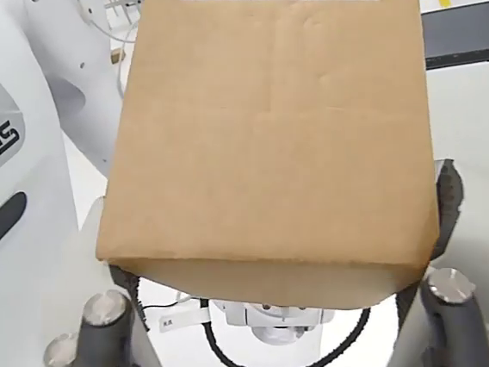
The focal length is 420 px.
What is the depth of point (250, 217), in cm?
9.6
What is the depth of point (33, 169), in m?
0.27
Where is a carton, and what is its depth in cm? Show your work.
Position in the image: (274, 142)
Edge pixels: (114, 153), (432, 150)
Span in the image = √((432 − 114)² + (153 − 150)²) = 318 px
Actual span ≈ 7.8 cm
Distance = focal length × actual span / span in the image = 420 × 7.8 / 318 = 10.3 cm
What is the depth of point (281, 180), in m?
0.10
